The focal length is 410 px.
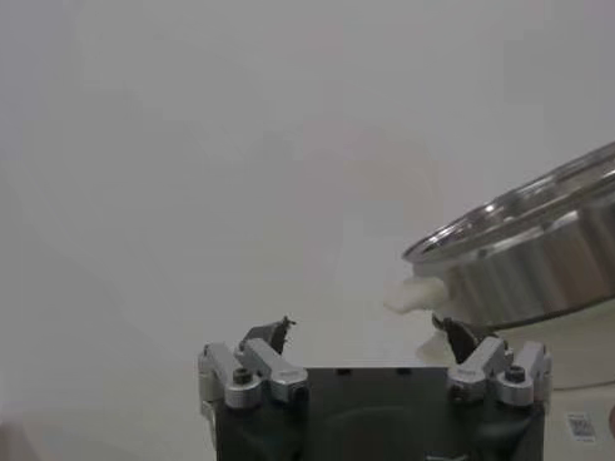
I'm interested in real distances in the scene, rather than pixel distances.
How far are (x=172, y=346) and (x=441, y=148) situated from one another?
21.13 inches

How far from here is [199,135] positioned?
66.0cm

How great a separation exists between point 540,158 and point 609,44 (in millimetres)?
271

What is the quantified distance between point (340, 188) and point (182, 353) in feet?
1.157

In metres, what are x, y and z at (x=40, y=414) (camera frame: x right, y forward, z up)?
(-0.381, 0.620, -0.263)

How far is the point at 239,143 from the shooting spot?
0.665 meters

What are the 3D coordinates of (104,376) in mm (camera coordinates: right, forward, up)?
(-296, 628, -214)

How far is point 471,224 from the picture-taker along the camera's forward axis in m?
0.486

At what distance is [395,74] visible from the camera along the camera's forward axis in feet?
2.279

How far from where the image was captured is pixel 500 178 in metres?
0.695

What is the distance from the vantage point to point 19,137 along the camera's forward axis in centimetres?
63.5

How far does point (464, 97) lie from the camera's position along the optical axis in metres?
0.701

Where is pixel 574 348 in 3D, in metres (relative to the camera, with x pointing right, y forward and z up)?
(0.180, 0.261, -0.080)

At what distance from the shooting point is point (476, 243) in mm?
290

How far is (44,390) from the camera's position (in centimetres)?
62.2

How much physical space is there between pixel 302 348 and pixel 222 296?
0.149 metres

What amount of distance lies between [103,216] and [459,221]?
0.510 m

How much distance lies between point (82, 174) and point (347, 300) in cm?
44.3
